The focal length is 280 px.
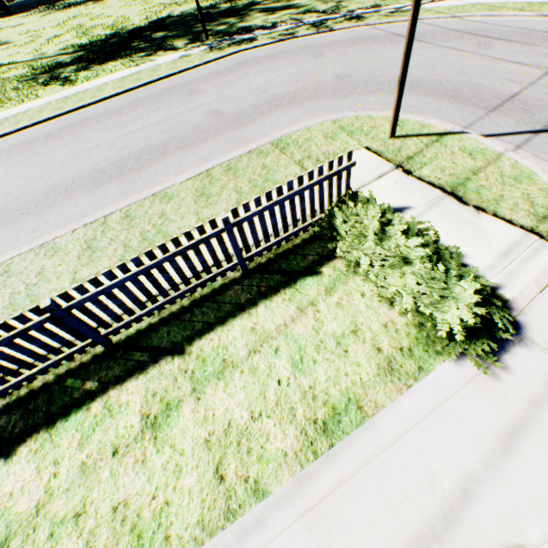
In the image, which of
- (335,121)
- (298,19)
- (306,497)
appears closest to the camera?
(306,497)

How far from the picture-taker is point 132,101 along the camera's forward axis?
11.5 metres

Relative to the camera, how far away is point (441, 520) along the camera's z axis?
2676 millimetres

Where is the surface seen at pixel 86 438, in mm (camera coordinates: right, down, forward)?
(-2488, 2182, 3652)

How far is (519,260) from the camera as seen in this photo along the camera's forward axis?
417 cm

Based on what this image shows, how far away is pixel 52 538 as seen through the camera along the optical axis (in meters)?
3.06

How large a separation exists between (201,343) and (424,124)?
7.30 metres

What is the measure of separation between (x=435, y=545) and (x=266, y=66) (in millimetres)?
14457

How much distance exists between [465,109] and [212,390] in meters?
8.92

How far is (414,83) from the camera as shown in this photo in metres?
8.49

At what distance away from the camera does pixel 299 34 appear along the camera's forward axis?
13.3 metres

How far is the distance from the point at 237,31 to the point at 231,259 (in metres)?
17.5

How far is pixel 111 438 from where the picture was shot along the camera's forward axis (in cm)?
360

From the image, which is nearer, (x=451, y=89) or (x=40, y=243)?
(x=40, y=243)

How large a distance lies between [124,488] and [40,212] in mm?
7235

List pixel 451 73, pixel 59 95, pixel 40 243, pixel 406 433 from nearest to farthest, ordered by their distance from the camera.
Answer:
pixel 406 433
pixel 40 243
pixel 451 73
pixel 59 95

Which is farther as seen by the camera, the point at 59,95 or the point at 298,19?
the point at 298,19

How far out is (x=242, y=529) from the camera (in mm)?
2862

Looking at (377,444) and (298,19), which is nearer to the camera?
(377,444)

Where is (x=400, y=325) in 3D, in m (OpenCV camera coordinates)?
(1.81, 0.74, 3.93)

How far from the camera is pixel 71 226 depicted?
21.9 ft

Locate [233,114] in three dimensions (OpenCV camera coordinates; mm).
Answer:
(-1340, -5275, 9146)

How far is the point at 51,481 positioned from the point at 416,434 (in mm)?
4453
